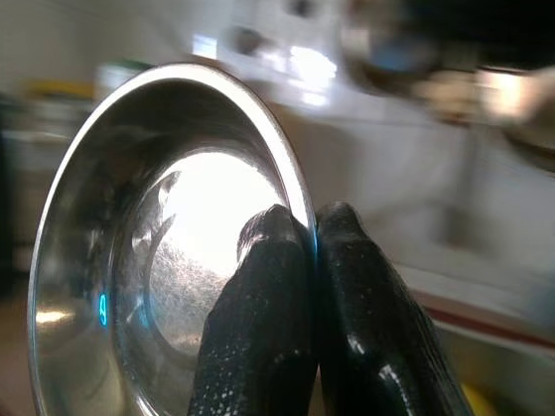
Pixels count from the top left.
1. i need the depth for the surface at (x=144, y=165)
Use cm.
17.7 cm
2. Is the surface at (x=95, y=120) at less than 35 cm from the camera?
yes
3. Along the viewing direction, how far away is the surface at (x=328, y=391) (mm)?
66 mm
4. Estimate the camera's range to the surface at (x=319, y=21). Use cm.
73.7 cm
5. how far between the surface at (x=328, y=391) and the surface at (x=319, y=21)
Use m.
0.773 m
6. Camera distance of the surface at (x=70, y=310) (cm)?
18.0 cm
